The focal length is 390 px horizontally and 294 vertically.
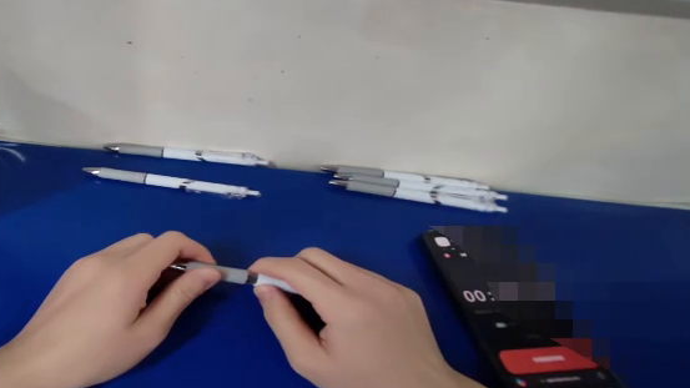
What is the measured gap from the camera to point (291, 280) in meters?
0.222

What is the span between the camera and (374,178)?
369mm

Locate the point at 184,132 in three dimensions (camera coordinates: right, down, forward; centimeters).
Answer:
(-13.2, -6.9, 30.9)

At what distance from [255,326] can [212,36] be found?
0.233 metres

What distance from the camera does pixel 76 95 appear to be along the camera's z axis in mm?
257

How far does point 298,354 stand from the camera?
21.3 centimetres

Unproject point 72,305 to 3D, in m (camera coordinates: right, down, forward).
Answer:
(-0.132, 0.075, 0.165)

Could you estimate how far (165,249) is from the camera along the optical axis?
0.654ft

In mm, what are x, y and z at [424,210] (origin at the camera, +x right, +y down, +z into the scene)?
(59, 18, 364)

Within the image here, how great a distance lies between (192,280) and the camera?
20.9 cm

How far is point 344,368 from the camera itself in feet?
0.676

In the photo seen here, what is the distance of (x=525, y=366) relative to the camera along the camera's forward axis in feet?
0.912

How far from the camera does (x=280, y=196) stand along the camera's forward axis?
325 mm
